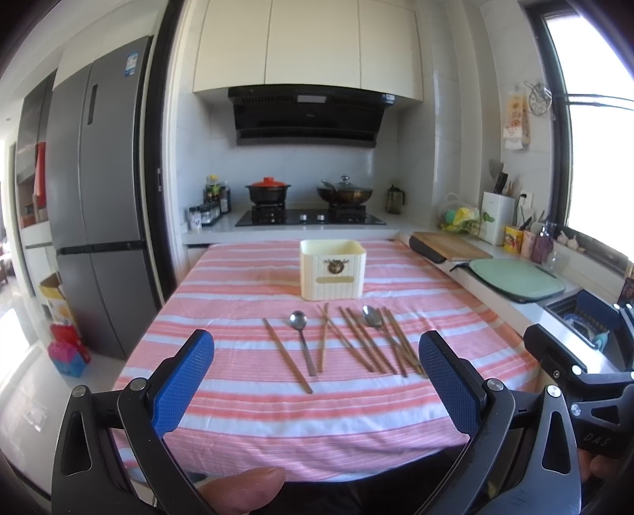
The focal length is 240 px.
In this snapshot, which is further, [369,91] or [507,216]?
[369,91]

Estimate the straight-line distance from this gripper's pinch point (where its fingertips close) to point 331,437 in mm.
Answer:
246

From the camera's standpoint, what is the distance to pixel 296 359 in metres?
0.42

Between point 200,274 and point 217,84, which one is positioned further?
point 217,84

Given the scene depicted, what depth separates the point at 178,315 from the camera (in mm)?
517

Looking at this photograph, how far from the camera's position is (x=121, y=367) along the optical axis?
1094 mm

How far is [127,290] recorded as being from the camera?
98.7cm

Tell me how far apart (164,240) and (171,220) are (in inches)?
3.88

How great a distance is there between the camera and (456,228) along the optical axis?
106.0cm

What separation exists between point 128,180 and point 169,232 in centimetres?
32.2

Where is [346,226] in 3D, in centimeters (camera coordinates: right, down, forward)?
(14.6, -16.8, 113.6)

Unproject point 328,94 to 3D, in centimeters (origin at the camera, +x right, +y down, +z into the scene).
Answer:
(7.0, -86.1, 103.9)

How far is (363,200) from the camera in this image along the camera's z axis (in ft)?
4.18

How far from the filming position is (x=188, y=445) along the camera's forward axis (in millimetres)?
229

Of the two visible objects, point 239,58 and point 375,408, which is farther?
point 239,58

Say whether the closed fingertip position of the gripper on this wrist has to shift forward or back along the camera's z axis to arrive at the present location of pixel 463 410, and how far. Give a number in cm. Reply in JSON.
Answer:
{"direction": "back", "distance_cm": 6.8}

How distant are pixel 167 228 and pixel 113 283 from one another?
0.51m

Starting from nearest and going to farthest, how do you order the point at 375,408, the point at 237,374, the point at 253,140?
1. the point at 375,408
2. the point at 237,374
3. the point at 253,140

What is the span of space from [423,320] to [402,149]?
1.29m

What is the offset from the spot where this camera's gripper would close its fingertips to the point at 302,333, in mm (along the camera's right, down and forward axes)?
(-25, 112, 361)

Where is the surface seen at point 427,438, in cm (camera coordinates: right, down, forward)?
(16.3, 25.5, 26.0)

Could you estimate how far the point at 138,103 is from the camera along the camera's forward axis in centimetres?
68.9

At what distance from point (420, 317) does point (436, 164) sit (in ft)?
3.08

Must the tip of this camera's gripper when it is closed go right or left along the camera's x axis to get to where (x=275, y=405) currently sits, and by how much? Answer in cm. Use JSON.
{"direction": "left", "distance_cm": 5.8}

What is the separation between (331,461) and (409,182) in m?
1.49

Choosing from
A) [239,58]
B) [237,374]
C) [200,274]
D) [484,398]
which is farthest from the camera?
[239,58]

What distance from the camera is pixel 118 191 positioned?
0.82 meters
